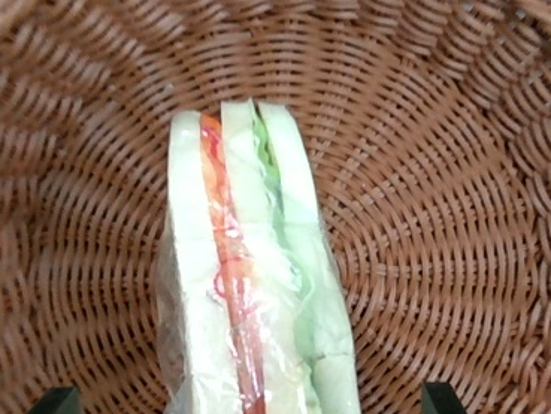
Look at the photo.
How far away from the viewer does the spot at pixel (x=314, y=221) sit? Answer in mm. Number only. 184
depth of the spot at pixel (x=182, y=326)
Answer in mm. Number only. 175
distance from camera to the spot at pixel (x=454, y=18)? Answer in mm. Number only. 213
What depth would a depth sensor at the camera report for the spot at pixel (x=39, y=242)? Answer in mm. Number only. 250
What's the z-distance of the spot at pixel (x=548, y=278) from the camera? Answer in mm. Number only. 242
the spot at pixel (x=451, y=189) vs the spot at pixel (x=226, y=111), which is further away spot at pixel (x=451, y=189)
